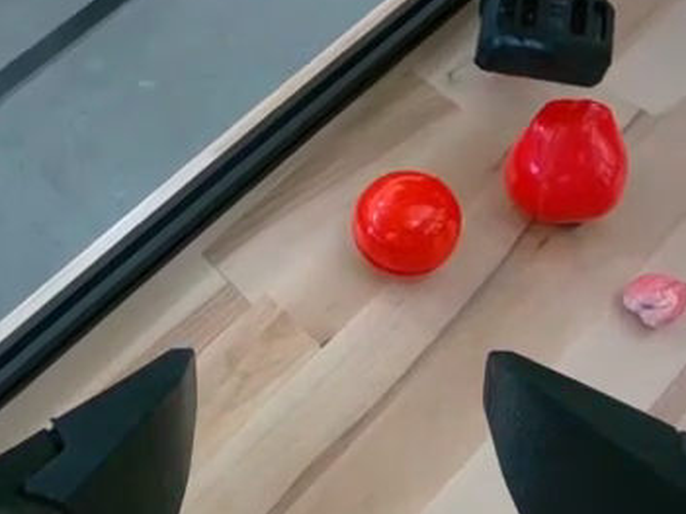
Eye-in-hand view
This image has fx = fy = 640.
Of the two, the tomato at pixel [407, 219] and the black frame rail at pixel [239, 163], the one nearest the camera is the tomato.
